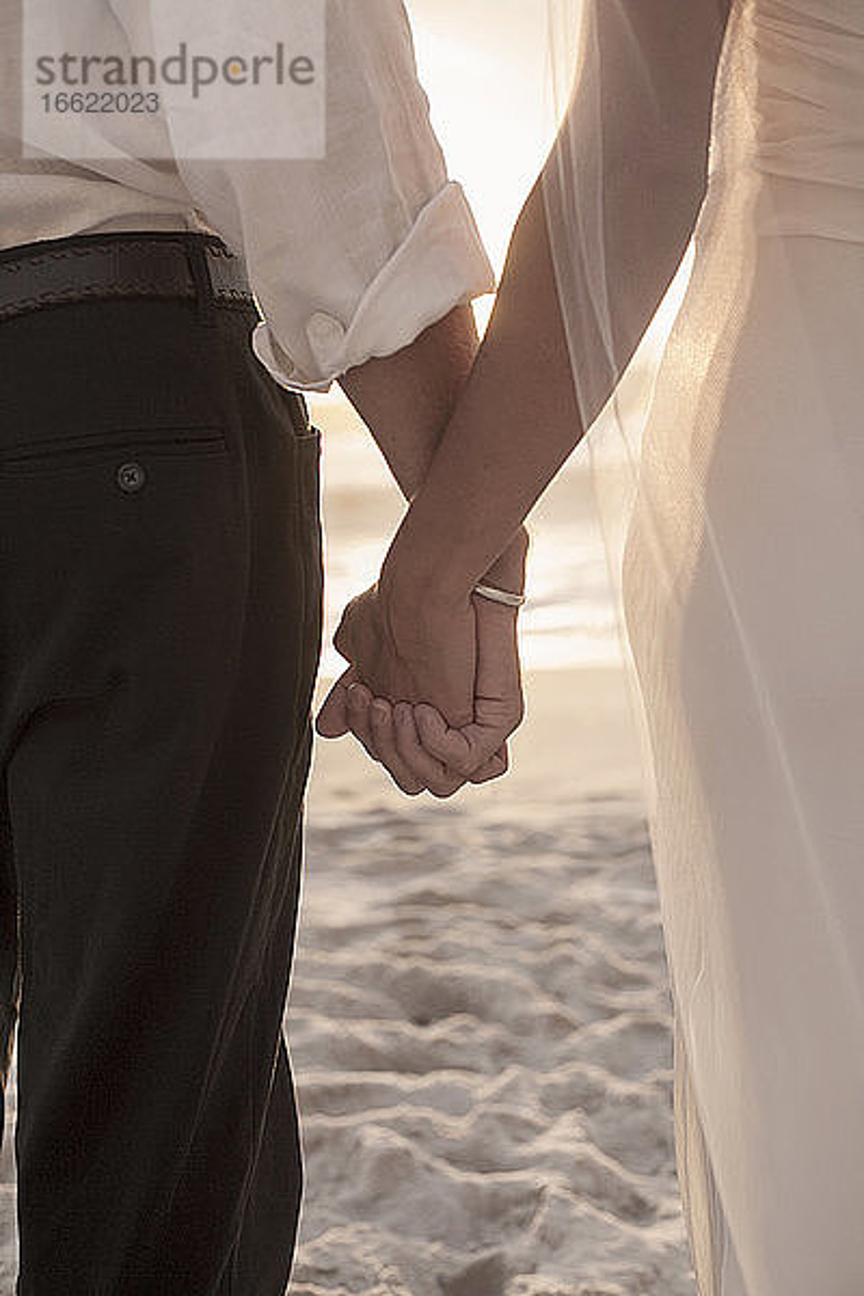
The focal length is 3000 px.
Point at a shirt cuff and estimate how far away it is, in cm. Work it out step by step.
Location: (392, 299)
Edges: (279, 383), (478, 232)
Apparent size = √((478 - 279)² + (383 - 232)²) = 250 px
Real size ≈ 12.9 cm
Depth = focal length × real size / apparent size = 3000 × 12.9 / 250 = 154.8 cm
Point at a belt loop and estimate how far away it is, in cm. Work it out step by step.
Location: (201, 281)
Edges: (193, 236), (208, 322)
Apparent size = √((208 - 193)² + (322 - 236)²) = 87 px
Real size ≈ 4.6 cm
Depth = focal length × real size / apparent size = 3000 × 4.6 / 87 = 158.6 cm
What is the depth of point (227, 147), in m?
1.51
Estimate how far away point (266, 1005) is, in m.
1.75
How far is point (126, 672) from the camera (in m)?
1.57
